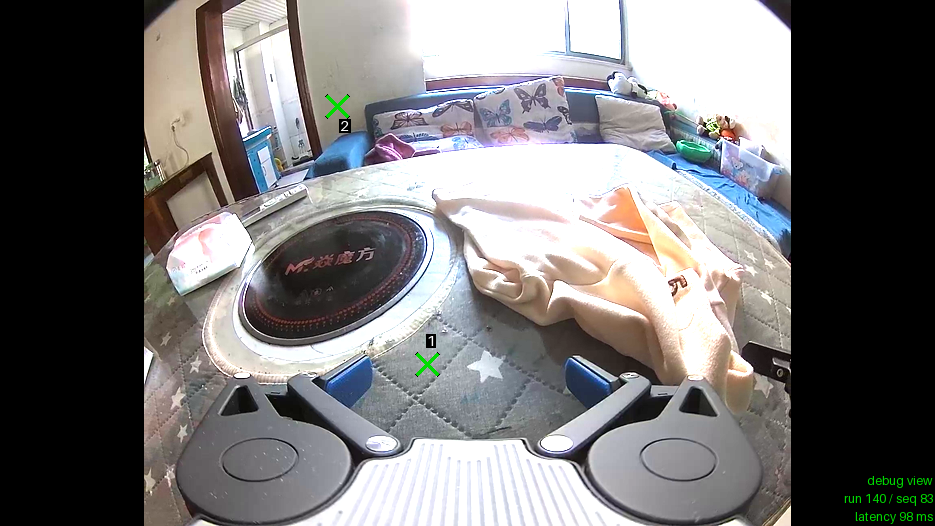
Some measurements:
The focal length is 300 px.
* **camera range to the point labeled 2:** 159.4 cm
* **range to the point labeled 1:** 19.8 cm
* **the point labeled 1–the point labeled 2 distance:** 204.6 cm
